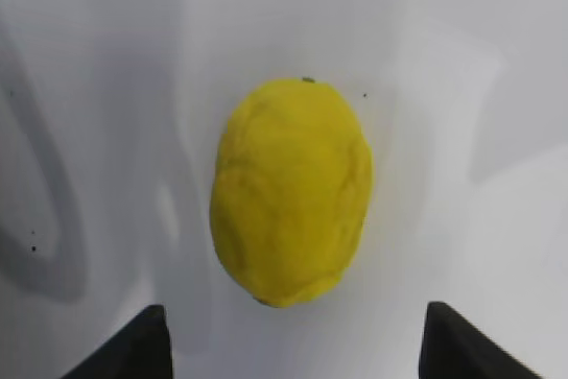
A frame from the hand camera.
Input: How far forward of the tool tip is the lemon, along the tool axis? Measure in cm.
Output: approximately 3.2 cm
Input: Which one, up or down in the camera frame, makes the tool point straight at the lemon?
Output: up
